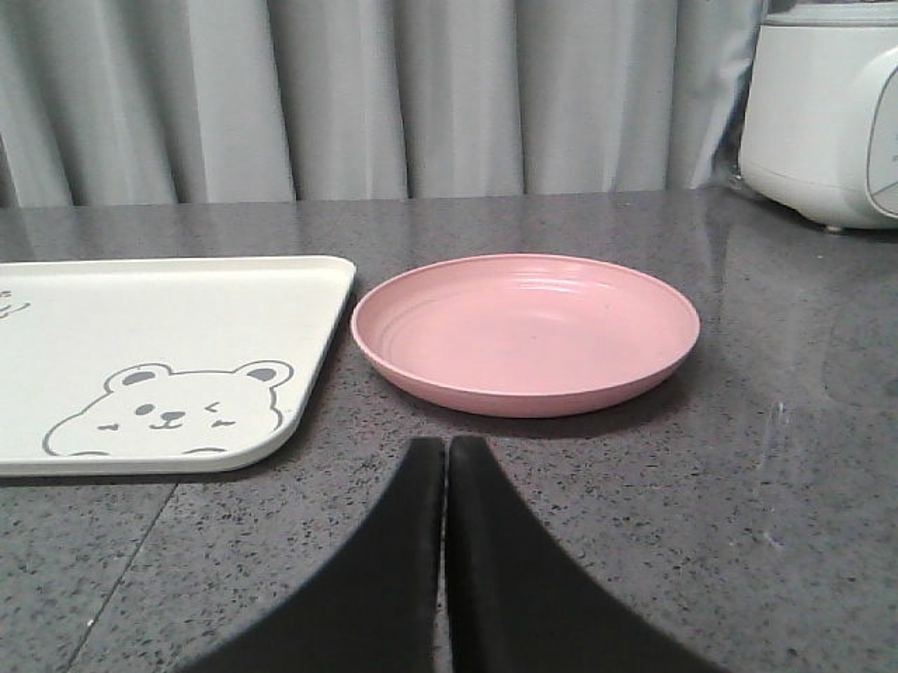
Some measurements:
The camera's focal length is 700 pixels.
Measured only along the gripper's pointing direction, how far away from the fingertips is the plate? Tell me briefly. 0.30 m from the fingertips.
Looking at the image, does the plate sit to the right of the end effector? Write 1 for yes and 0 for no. 1
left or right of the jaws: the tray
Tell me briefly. I'd say left.
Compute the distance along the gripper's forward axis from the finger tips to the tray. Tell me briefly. Approximately 0.29 m.
